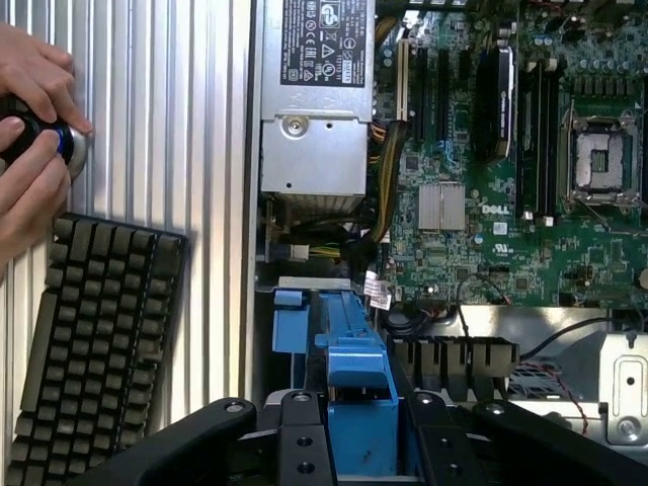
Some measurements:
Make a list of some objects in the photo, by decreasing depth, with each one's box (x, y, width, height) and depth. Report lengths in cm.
- green motherboard: [376, 6, 272, 303]; 38.6 cm
- silver heatsink: [418, 183, 48, 48]; 37.9 cm
- black keyboard: [5, 215, 181, 271]; 37.4 cm
- silver power supply: [261, 0, 114, 215]; 23.7 cm

